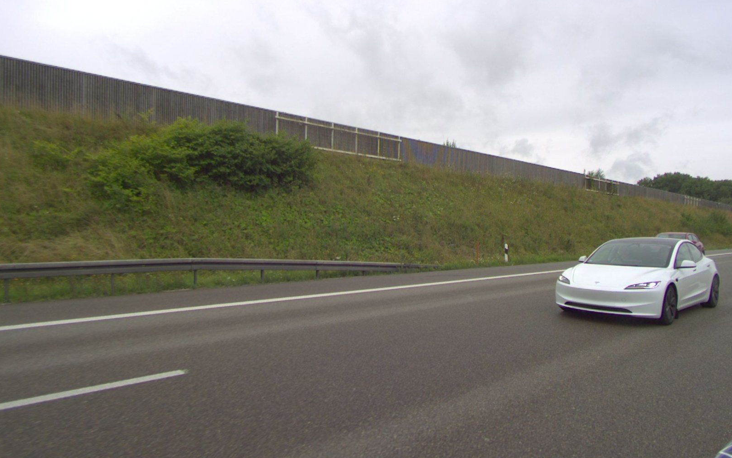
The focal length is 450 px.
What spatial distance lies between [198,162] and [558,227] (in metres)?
28.0

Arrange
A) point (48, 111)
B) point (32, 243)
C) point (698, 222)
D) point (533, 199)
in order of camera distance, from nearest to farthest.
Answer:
point (32, 243) < point (48, 111) < point (533, 199) < point (698, 222)

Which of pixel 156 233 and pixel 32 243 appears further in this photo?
pixel 156 233

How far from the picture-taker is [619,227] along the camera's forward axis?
43.5 metres

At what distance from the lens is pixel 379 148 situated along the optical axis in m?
32.5

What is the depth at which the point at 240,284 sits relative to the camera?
13.1 metres

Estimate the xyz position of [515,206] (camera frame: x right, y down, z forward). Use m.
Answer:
(12.00, -1.72, 36.03)

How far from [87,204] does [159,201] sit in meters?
2.39

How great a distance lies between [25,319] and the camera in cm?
741

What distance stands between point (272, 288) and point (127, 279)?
4.10m

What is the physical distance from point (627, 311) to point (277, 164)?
17579 mm

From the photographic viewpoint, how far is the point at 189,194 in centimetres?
1850

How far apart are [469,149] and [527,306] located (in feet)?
106

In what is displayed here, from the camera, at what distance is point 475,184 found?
119ft

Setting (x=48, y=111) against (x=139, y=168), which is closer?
(x=139, y=168)

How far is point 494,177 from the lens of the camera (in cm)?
3931

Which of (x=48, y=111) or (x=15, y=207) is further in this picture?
(x=48, y=111)

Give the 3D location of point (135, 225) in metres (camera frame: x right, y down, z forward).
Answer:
(-7.98, -0.12, 15.72)

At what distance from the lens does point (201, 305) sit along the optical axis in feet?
29.1

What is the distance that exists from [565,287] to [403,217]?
55.2 ft

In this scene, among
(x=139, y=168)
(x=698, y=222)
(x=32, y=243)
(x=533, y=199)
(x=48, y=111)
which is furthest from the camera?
(x=698, y=222)

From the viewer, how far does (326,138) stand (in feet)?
97.9

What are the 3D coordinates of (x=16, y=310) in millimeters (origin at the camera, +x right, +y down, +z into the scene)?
(-6386, 1433, 8317)
